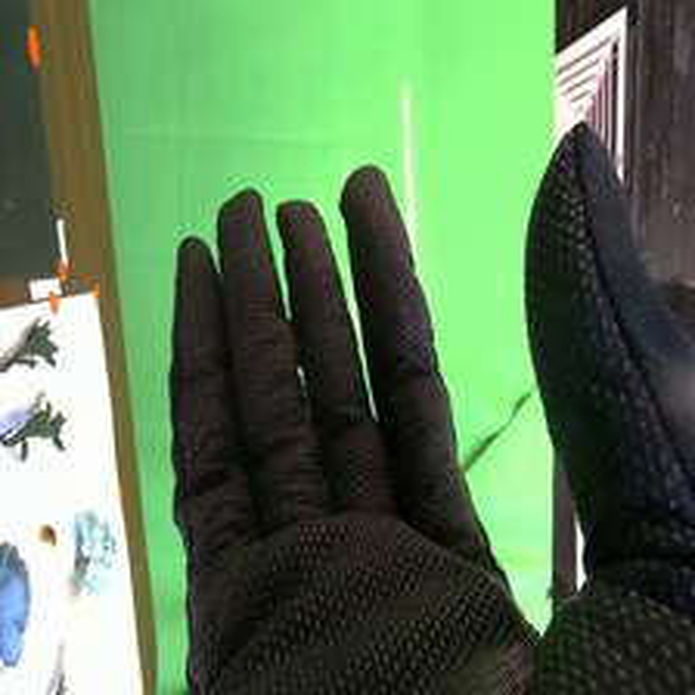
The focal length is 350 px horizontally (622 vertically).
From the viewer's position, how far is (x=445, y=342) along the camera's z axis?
0.662m

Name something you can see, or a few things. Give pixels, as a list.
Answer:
- deeper blue bloom (13,606)

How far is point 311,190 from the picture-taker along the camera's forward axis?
0.602 m

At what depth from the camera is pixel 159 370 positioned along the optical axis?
1.865ft

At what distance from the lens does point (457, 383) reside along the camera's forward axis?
2.206 ft
